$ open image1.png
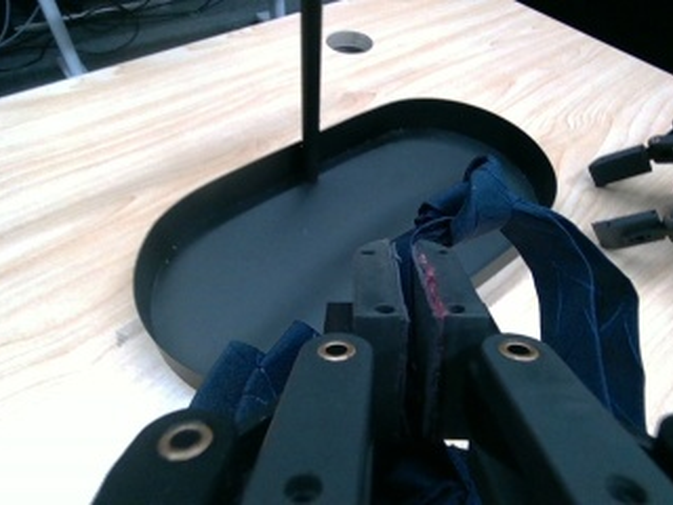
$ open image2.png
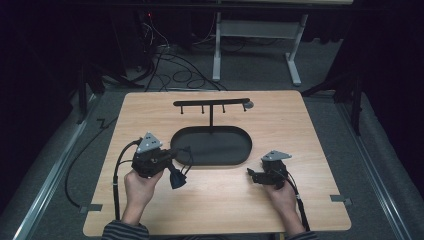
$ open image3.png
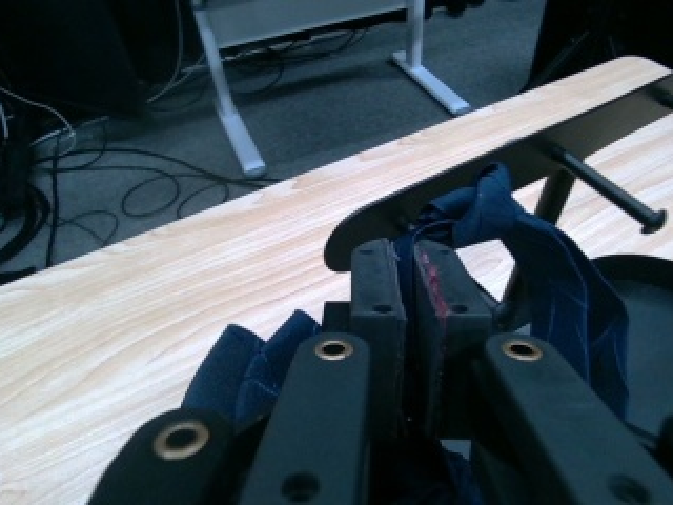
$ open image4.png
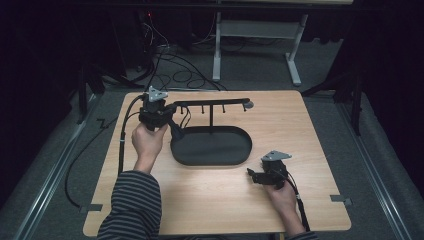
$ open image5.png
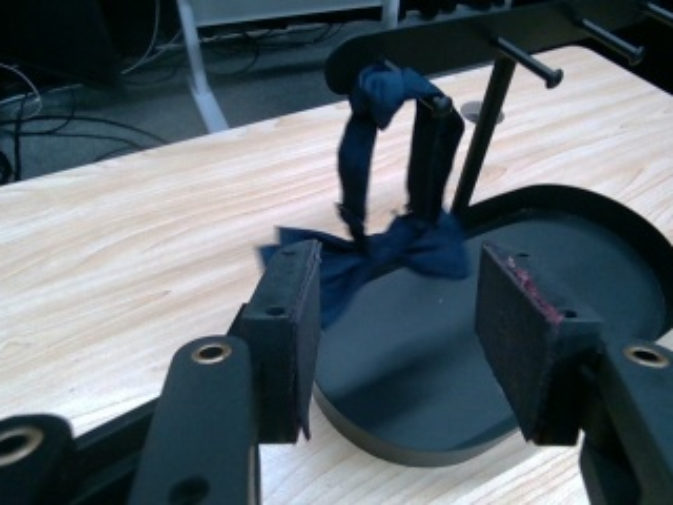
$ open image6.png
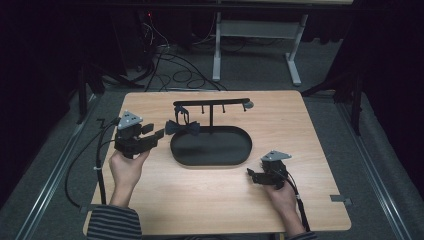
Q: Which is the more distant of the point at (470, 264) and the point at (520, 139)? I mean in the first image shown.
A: The point at (520, 139) is further away.
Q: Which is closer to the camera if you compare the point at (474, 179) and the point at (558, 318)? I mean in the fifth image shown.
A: Looks like the point at (558, 318).
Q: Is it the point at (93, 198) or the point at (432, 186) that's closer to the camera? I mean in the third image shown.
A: It looks like the point at (432, 186) is nearer.
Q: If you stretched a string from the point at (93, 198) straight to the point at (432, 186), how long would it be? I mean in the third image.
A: ~149.0 centimetres
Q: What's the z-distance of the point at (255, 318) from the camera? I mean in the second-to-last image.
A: The depth is 7.4 centimetres.
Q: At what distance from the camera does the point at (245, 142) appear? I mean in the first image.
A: 37.2 centimetres from the camera.
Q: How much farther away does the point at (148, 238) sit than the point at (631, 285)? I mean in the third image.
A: That's about 7.5 centimetres.
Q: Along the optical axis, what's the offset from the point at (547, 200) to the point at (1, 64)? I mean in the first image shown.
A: The point at (1, 64) sits 120.5 centimetres further back.
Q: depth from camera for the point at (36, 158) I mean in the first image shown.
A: It's roughly 34.9 centimetres from the lens.
